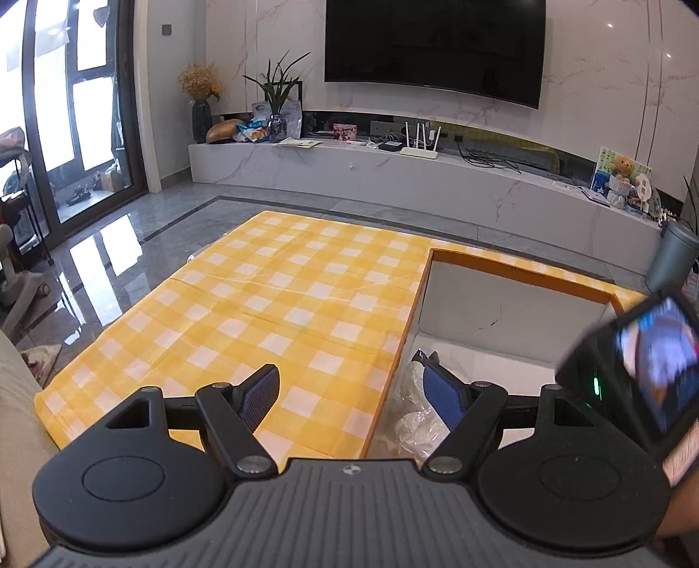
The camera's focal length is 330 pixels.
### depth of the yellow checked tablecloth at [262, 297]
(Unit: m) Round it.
0.43 metres.

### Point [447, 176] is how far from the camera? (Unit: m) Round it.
1.55 metres.

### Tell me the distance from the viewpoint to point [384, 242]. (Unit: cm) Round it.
57 centimetres.

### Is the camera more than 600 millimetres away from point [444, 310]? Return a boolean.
False

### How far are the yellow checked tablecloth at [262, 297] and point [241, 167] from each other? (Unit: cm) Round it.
181 centimetres.

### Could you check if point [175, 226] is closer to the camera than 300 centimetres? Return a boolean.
True

